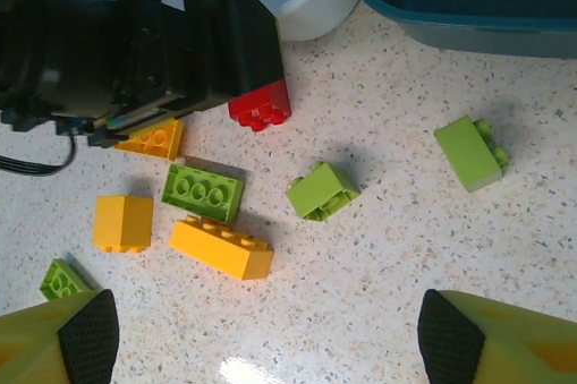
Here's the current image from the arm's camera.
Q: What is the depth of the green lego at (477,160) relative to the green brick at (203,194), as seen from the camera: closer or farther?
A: closer
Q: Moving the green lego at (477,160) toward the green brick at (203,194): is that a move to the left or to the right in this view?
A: left
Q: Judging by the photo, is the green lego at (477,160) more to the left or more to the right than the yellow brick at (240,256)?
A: right
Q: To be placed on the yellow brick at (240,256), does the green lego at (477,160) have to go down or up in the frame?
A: down
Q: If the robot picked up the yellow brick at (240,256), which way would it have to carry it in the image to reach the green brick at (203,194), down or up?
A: up
